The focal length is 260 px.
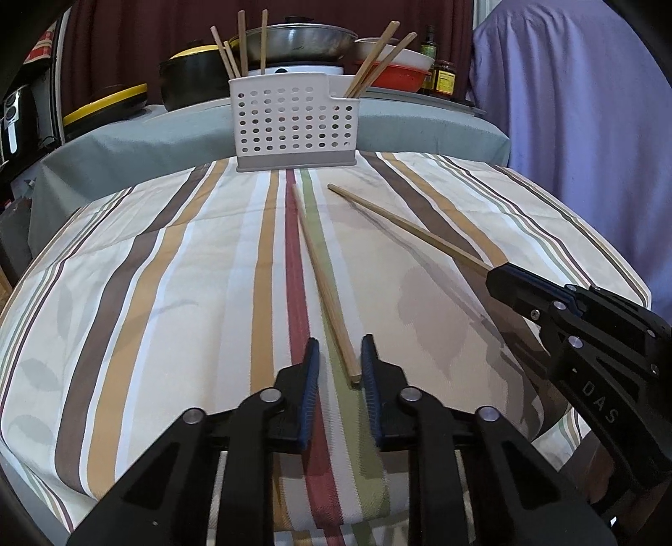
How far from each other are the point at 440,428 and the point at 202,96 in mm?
733

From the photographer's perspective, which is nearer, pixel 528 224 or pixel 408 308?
pixel 408 308

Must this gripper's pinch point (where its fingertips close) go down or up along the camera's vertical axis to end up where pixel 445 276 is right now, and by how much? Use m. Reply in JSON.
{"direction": "up", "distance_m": 0.039}

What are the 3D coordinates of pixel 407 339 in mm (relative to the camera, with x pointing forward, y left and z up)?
(138, -38, -32)

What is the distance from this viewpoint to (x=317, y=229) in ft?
0.714

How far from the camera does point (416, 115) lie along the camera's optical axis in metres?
0.463

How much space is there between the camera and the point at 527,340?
136 millimetres

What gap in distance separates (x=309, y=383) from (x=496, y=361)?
0.111m

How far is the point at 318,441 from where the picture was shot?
0.096 m

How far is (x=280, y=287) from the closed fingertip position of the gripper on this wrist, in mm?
60

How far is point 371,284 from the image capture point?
0.169 meters

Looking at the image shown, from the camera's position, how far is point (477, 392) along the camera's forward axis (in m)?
0.112

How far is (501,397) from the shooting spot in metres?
0.109

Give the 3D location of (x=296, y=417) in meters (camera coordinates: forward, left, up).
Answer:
(0.066, 0.012, -0.039)

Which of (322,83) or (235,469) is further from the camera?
(322,83)

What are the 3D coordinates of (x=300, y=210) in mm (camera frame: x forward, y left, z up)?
(243, 38, 71)

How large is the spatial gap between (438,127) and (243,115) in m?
0.427

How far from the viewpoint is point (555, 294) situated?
0.307 ft

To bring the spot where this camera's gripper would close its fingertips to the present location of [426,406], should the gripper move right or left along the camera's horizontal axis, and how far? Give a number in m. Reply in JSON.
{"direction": "right", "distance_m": 0.027}

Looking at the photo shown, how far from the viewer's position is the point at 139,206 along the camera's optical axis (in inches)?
10.53

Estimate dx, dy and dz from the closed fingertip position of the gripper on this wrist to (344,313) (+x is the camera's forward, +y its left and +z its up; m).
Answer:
(0.019, -0.003, 0.017)

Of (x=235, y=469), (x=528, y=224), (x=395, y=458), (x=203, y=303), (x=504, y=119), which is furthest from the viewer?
(x=504, y=119)

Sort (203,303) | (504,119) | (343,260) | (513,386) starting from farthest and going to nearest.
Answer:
(504,119) > (343,260) > (203,303) > (513,386)

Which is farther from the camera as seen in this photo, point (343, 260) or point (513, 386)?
point (343, 260)

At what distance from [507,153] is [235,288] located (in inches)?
29.60

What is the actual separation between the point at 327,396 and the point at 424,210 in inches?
8.61

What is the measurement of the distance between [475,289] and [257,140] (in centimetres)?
33.7
